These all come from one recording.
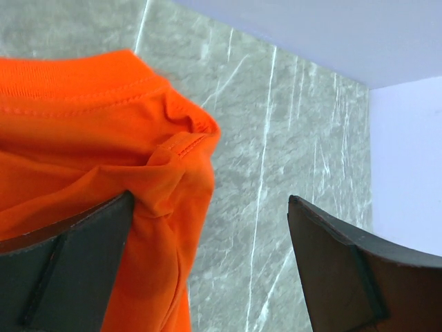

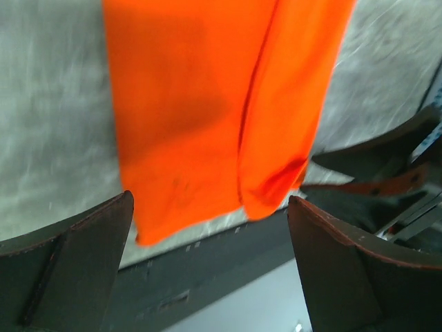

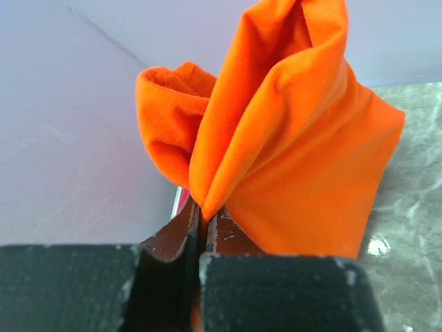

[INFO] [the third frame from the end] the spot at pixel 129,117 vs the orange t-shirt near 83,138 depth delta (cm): 2.2
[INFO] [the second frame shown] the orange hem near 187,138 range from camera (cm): 20.4
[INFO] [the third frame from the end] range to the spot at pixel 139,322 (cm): 15.0
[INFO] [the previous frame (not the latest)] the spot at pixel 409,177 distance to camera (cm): 19.6
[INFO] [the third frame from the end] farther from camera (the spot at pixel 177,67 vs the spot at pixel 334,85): spot at pixel 334,85
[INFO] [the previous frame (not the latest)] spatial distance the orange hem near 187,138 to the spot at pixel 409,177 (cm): 16.6
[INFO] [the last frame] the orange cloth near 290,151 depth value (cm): 14.3
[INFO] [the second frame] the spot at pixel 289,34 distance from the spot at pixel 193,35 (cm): 8.3
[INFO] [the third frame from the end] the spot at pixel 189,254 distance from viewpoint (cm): 17.6
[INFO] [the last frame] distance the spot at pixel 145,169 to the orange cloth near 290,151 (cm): 35.3
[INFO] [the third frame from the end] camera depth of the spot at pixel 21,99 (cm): 12.1
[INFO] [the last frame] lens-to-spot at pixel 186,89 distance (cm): 13.2
